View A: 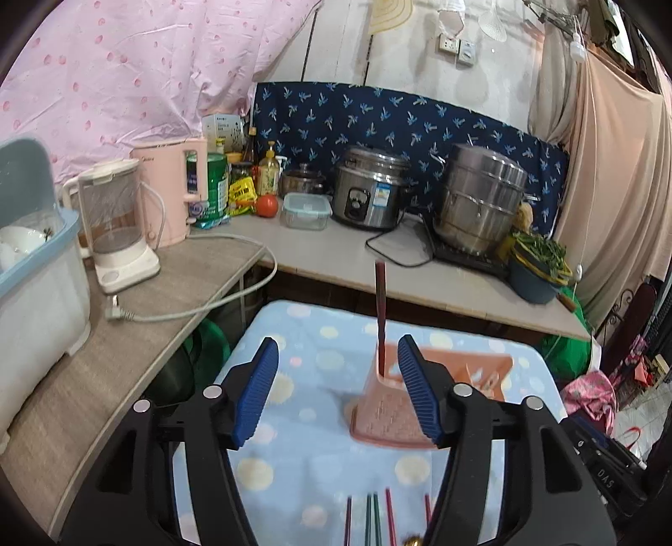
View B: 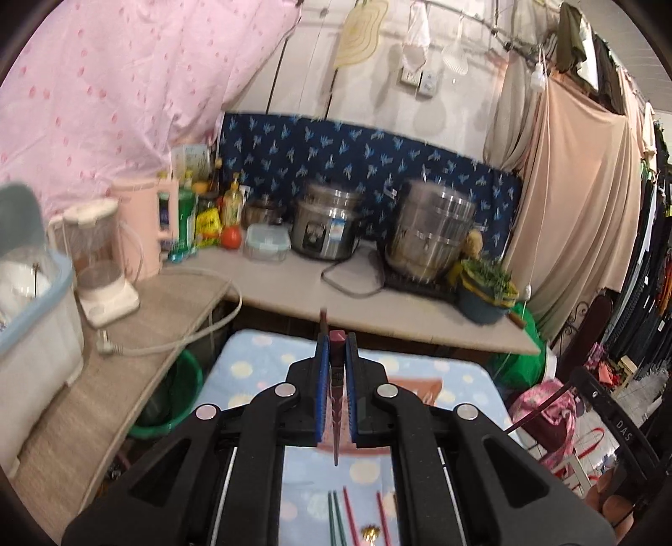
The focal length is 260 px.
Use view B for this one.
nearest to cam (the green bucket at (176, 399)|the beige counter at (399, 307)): The green bucket.
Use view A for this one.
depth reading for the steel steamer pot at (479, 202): 628 millimetres.
